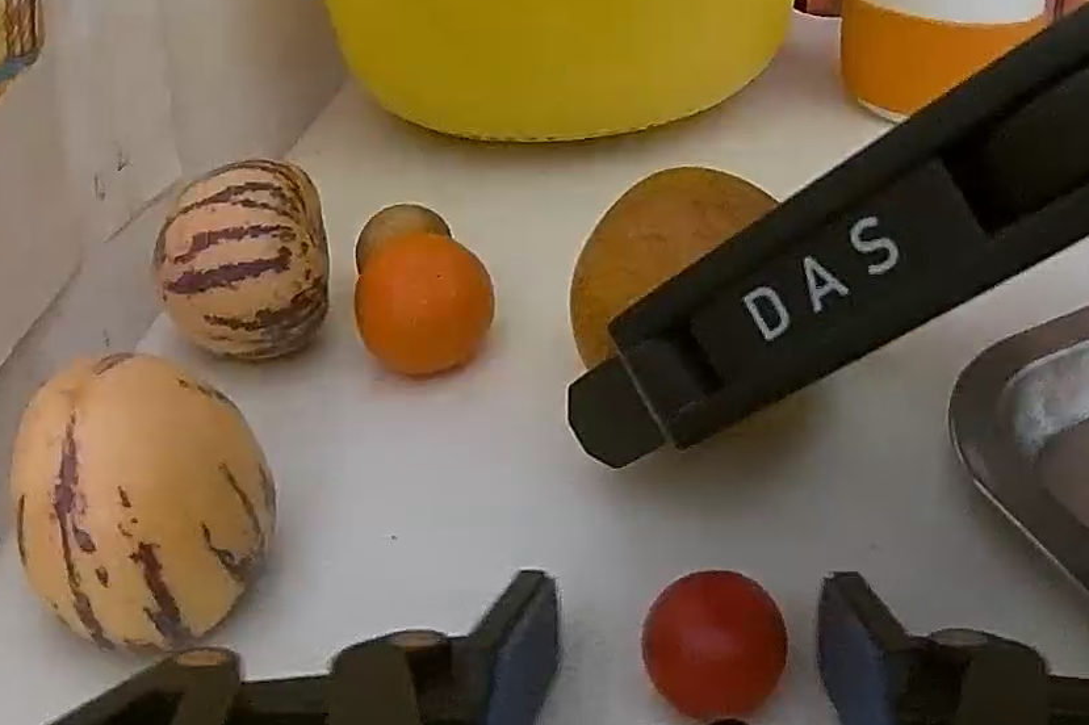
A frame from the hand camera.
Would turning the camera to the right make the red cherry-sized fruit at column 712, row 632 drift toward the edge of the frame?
no

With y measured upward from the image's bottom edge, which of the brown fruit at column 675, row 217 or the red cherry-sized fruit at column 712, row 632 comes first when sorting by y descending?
the brown fruit

